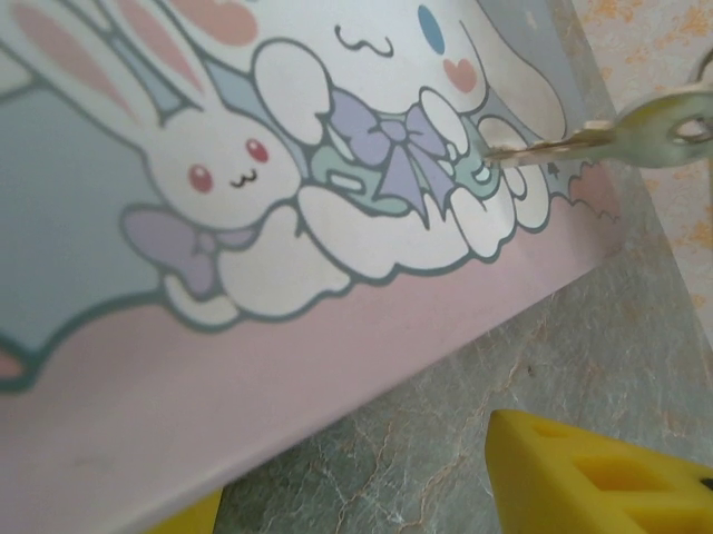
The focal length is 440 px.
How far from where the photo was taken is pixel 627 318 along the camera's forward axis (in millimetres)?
308

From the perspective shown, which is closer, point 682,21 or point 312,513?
point 312,513

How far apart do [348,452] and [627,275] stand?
0.30 meters

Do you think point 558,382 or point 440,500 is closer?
point 440,500

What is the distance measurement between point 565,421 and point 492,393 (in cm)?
6.0

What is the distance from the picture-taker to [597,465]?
0.07 meters

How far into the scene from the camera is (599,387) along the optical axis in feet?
0.81

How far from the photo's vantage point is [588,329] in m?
0.26

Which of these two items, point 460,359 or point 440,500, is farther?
point 460,359

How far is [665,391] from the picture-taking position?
317mm

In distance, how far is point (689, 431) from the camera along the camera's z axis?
1.067 feet

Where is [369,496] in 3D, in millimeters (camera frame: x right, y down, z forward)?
(5, 66, 126)

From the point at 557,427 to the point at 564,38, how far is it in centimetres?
44.1

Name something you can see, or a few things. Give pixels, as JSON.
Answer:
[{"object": "pale blue tin", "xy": [279, 223]}, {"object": "thin metal key", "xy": [596, 136]}]

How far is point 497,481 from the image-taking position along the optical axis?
3.47 inches

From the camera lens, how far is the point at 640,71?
488 mm

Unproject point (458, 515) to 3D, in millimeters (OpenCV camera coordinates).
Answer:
(36, 84, 147)

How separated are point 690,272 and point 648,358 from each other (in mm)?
252
